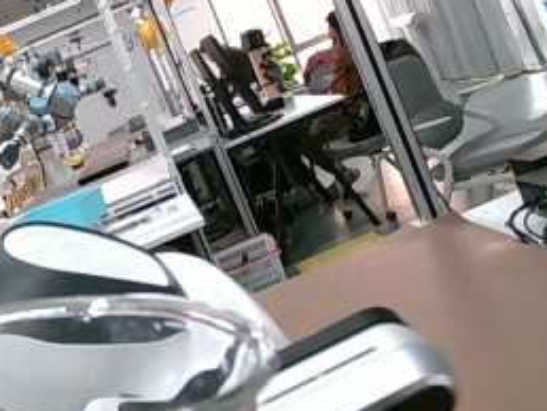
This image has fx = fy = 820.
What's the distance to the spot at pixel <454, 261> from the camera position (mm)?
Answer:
Estimated at 1266 mm.
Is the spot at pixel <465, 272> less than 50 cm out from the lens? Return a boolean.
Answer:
false
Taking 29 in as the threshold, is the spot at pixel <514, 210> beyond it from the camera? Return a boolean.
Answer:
true
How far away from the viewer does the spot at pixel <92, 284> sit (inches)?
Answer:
It's roughly 11.9 in from the lens.
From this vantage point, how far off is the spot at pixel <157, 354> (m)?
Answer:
Looks like 0.135 m.
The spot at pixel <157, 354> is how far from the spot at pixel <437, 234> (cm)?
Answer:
About 131.7 cm, straight-line.
